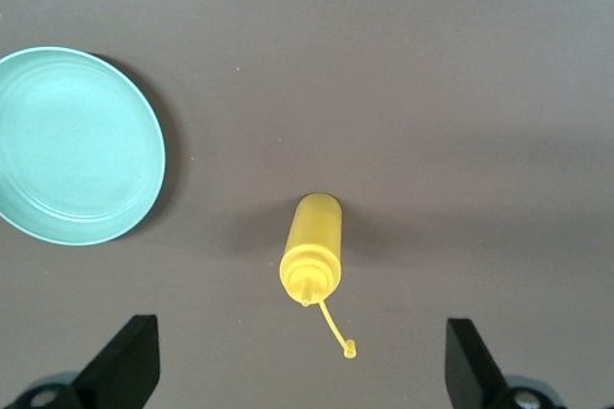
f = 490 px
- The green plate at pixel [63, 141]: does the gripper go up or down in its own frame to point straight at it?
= up
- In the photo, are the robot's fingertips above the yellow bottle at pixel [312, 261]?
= Nope
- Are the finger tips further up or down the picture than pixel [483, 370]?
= Up
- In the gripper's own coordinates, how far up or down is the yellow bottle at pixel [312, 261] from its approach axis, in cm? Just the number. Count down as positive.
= 4.7
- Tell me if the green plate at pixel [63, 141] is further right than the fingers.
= Nope
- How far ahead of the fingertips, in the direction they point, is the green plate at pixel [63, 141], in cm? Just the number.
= 33.5
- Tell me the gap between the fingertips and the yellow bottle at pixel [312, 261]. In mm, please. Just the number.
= 205
